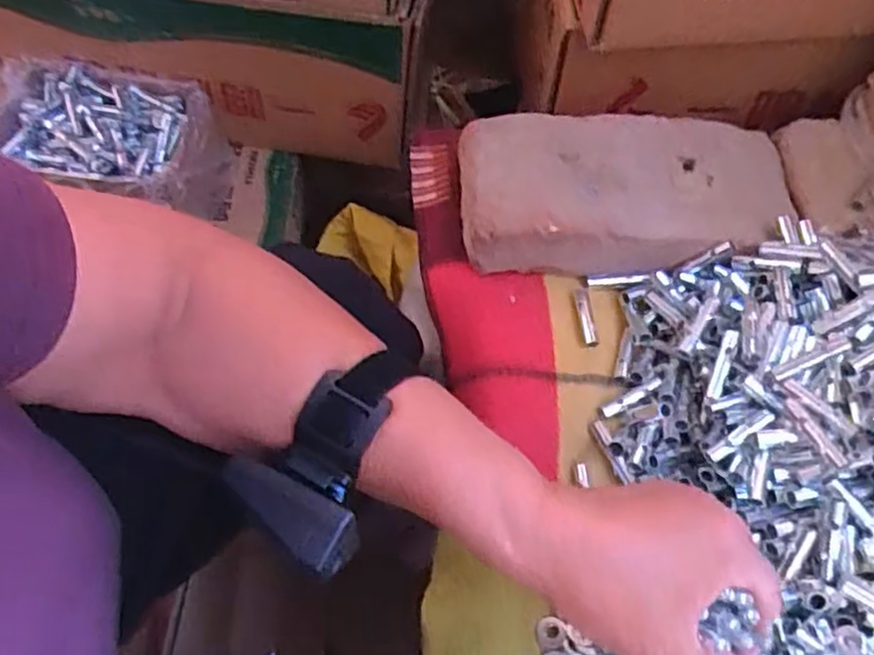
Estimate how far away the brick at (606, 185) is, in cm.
49.9
